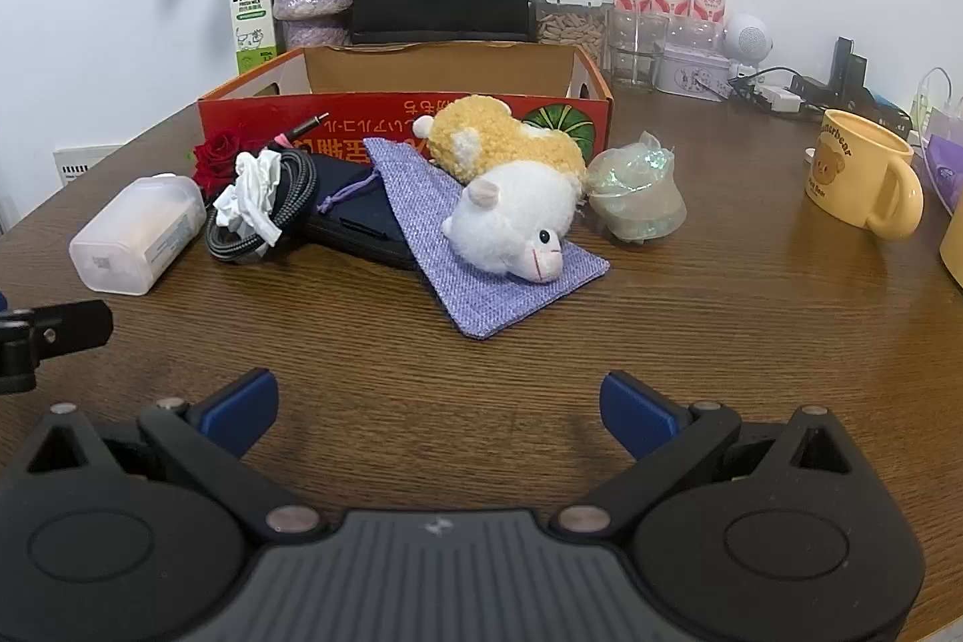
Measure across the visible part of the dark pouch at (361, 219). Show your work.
True span ≈ 5.2 cm
Endpoints: (353, 255), (374, 170)
Apparent span = √((374 − 353)² + (255 − 170)²) = 88 px
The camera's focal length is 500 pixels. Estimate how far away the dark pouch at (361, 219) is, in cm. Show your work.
Distance = focal length × true span ÷ apparent span = 500 × 5.2 ÷ 88 = 29.5 cm
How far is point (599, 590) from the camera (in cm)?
4.3
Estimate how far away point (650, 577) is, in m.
0.043
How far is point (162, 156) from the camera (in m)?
0.476
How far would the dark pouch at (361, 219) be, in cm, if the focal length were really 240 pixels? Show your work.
Distance = focal length × true span ÷ apparent span = 240 × 5.2 ÷ 88 = 14.2 cm
